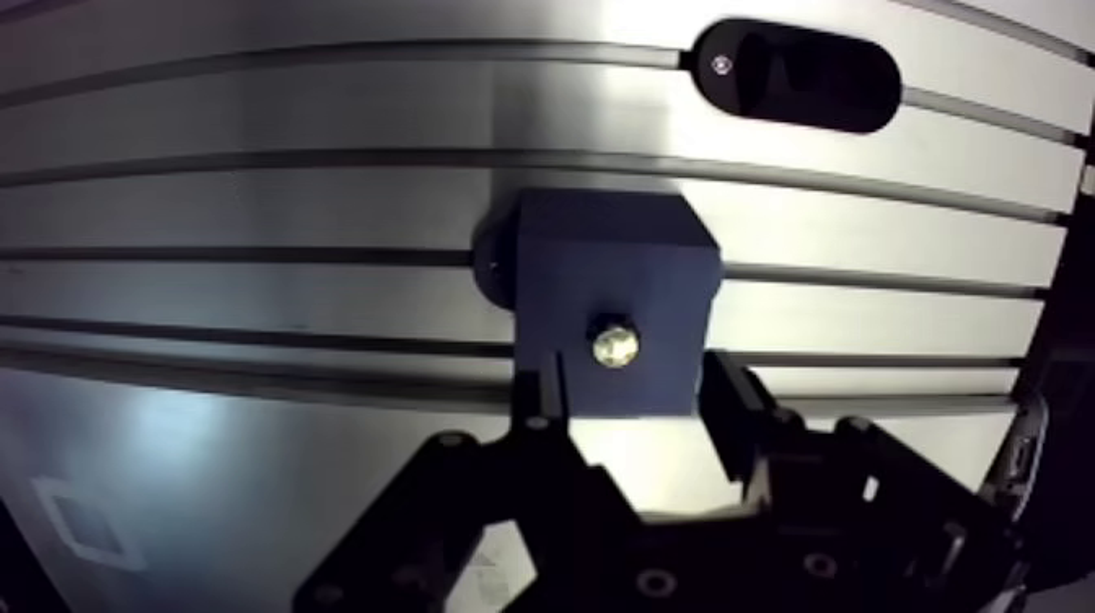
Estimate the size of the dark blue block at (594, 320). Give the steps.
Actual span ~ 9.6 cm
Edge pixels: (591, 416), (600, 191)
Span in pixels = sqrt((600 - 591)**2 + (416 - 191)**2) = 225 px
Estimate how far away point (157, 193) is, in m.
0.287
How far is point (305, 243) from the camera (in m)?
0.298
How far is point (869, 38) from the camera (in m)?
0.240
